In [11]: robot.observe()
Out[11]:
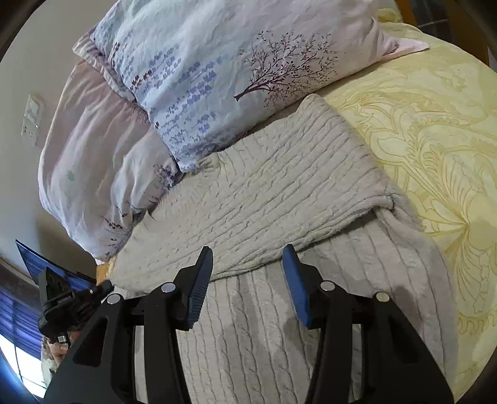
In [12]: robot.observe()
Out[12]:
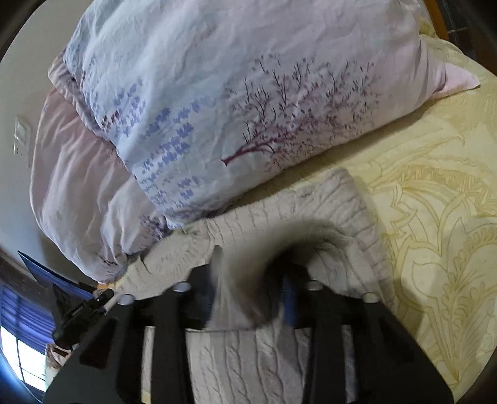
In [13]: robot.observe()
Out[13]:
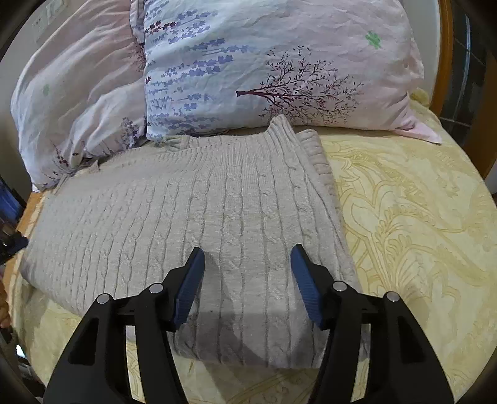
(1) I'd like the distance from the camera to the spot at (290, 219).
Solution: about 125 millimetres
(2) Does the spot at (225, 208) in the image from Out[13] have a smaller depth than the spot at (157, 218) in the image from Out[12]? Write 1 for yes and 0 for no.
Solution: 1
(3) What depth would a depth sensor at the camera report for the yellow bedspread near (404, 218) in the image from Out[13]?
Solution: about 129 millimetres
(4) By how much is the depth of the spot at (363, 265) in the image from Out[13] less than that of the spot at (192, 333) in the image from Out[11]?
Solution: 34 millimetres
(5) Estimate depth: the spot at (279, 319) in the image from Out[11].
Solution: about 115 millimetres
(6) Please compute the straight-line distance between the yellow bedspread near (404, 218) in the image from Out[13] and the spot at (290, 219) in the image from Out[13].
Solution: about 111 millimetres
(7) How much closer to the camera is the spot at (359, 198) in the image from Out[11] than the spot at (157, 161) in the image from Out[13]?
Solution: 113 millimetres
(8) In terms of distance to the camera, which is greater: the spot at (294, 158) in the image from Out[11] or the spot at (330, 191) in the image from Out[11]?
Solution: the spot at (294, 158) in the image from Out[11]
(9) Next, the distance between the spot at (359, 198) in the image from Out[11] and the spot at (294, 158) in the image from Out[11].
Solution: about 77 millimetres
